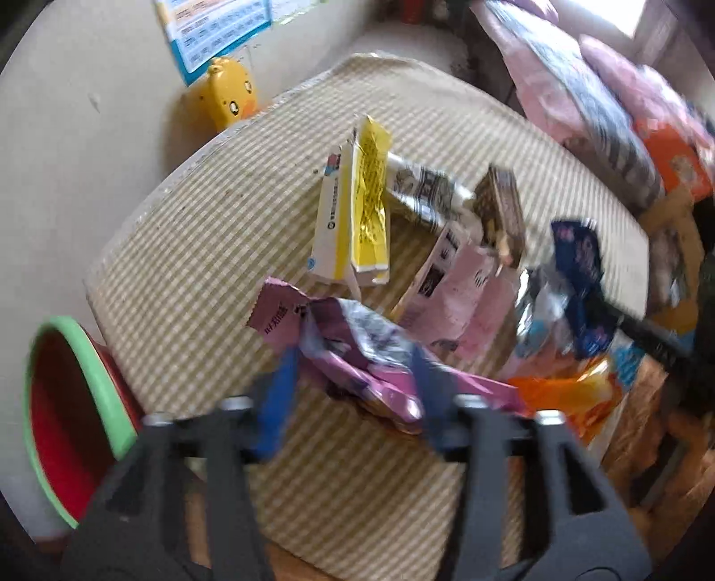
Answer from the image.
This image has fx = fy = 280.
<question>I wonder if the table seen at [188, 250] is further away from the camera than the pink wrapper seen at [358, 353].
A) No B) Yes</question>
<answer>B)</answer>
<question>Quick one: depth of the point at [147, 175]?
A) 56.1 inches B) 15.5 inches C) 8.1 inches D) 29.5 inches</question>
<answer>B)</answer>
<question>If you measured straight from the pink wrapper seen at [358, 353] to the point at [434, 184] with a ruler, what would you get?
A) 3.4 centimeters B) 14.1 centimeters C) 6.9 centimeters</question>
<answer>B)</answer>
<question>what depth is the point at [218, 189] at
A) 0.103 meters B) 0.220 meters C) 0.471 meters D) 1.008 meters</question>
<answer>B)</answer>
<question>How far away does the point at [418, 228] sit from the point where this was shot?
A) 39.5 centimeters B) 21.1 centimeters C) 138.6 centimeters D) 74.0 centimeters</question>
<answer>B)</answer>
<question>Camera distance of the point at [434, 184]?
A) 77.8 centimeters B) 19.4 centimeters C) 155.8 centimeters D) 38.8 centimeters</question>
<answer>B)</answer>
